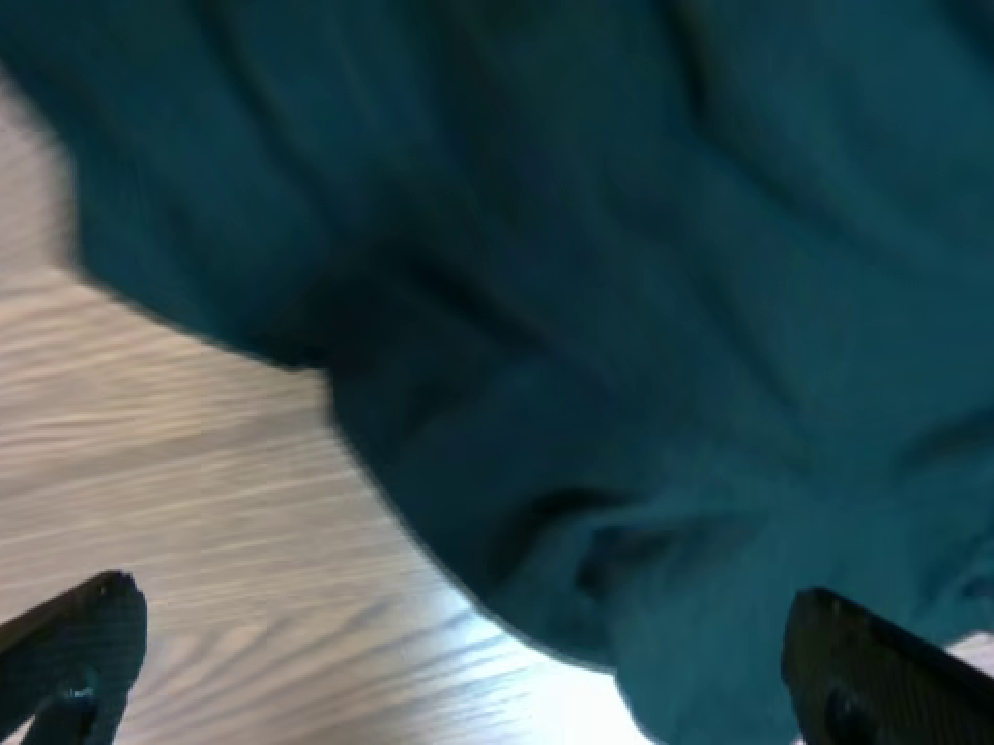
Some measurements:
### What's the approach-axis offset to the cloth @ [680, 251] from the fingertips? Roughly is fine. Tell me briefly.
Close to 0.14m.

### In the wrist view, how should the gripper be shifted to sit in line with the cloth @ [680, 251]? Roughly is fine. Answer in a sentence.
Shift it 0.07m to the right and 0.01m up.

